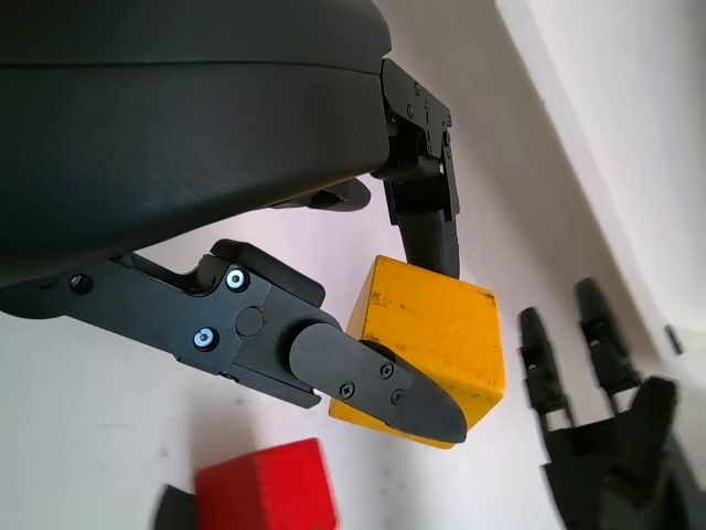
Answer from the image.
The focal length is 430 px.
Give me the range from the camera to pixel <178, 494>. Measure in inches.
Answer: 7.4 in.
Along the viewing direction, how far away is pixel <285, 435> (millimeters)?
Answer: 241 mm.
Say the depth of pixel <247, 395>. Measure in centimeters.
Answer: 23.2 cm.
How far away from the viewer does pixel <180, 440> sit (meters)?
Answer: 0.197 m.
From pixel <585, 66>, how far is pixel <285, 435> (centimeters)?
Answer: 39.8 cm.
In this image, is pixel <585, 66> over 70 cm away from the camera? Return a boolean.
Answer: False
